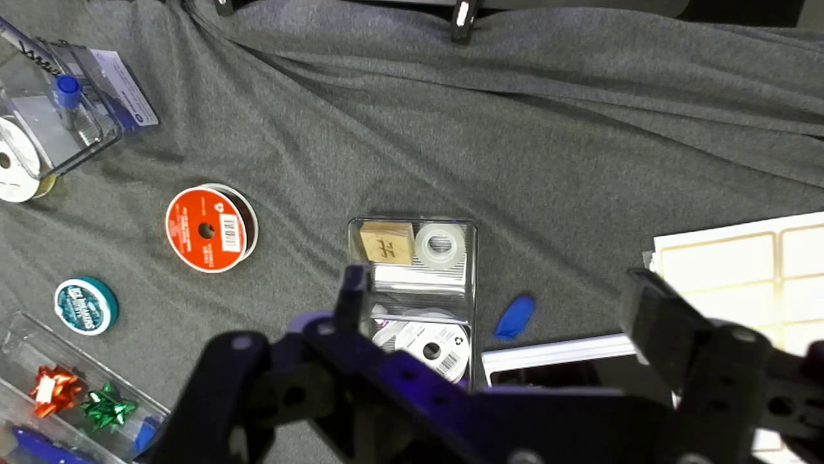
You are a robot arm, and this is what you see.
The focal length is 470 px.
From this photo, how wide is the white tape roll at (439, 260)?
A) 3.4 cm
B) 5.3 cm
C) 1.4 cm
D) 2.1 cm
B
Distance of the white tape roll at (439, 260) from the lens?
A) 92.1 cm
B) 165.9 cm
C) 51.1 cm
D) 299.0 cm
C
